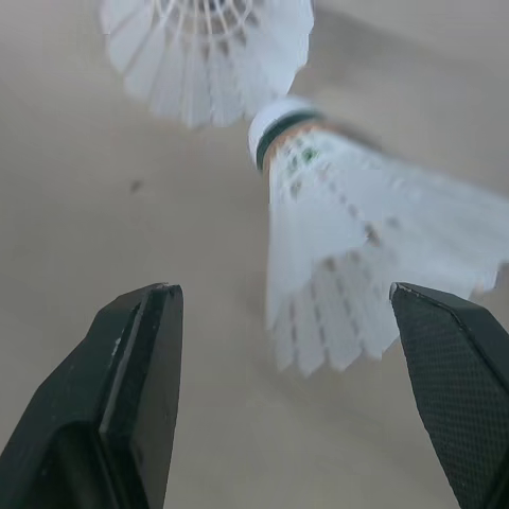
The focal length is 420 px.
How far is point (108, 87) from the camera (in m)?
0.16
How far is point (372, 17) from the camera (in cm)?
16.9
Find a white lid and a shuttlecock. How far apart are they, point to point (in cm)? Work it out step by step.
White lid: at (292, 105), depth: about 14.5 cm
Shuttlecock: at (207, 60), depth: about 16.6 cm
Offset in the image plane: about 4.1 cm
Depth offset = 16.6 - 14.5 = 2.1 cm
Straight-line distance = sqrt(offset in the image plane^2 + depth offset^2) = sqrt(4.1^2 + 2.1^2) = 4.6 cm
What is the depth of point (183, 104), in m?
0.16
